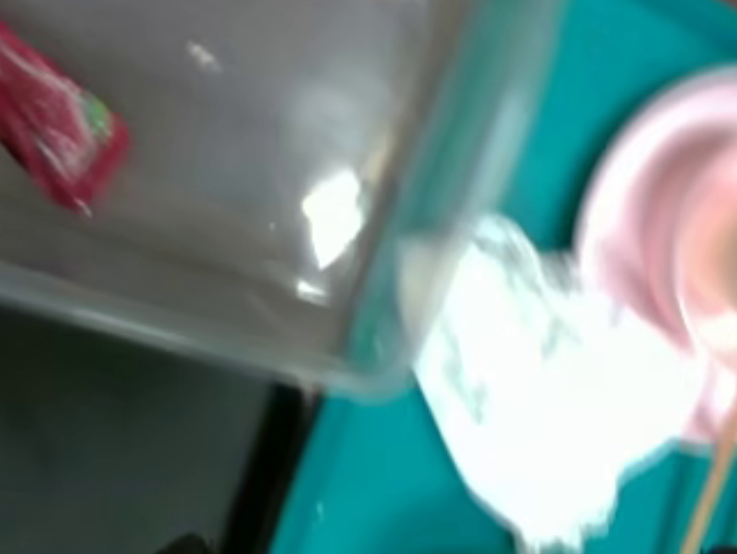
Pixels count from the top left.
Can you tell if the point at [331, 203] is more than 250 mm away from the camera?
yes
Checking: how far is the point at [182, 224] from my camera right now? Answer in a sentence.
The distance between the lens and the point at [182, 224] is 317 mm.
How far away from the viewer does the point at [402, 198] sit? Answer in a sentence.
The point at [402, 198] sits 322 mm from the camera.
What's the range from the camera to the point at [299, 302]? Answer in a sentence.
The picture puts the point at [299, 302] at a depth of 324 mm.
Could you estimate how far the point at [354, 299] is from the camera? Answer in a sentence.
The camera sees the point at [354, 299] at a depth of 325 mm.
